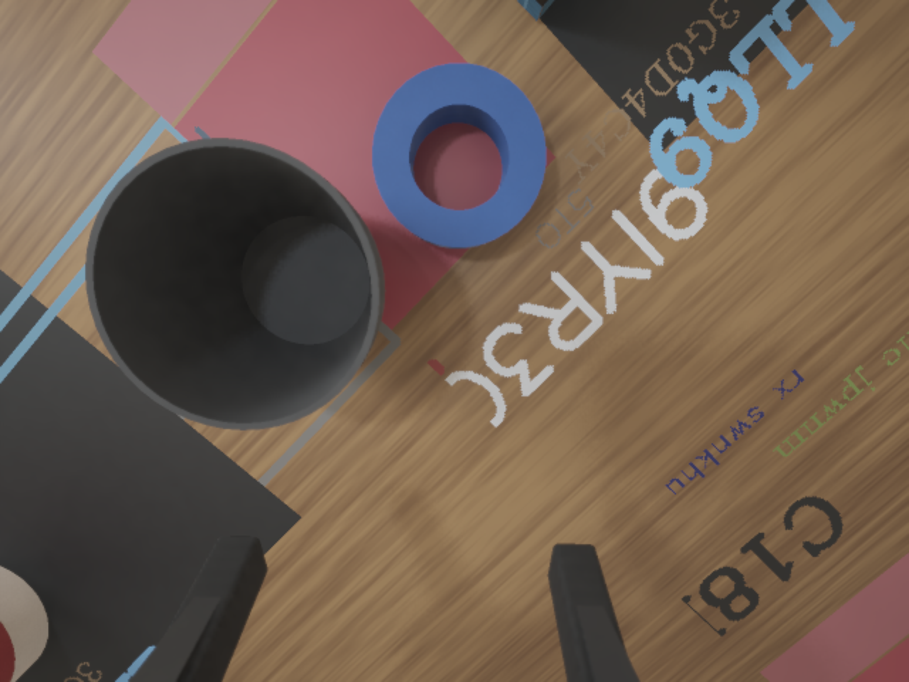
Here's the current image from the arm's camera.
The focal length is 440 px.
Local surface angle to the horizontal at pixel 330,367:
78°
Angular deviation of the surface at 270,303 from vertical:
90°
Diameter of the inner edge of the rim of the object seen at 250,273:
6.5 cm
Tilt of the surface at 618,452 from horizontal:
0°
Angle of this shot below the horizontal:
80°
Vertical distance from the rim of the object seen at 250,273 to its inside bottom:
5.5 cm
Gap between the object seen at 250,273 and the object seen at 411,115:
1.1 cm
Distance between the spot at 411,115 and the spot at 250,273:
7.7 cm
